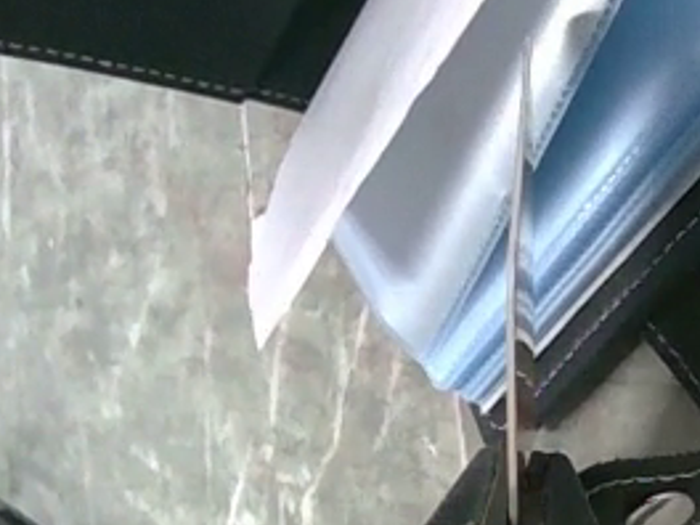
Q: If you stretched a string from point x=208, y=14 straight to point x=597, y=247, how long would it be?
Options: 6 inches | 3 inches
A: 3 inches
Q: Find the distance between point x=70, y=128 and the camera.
Options: 15 inches | 27 inches
A: 15 inches
Q: Which is the closer of the two, point x=208, y=14 or point x=658, y=414?
Options: point x=208, y=14 | point x=658, y=414
A: point x=658, y=414
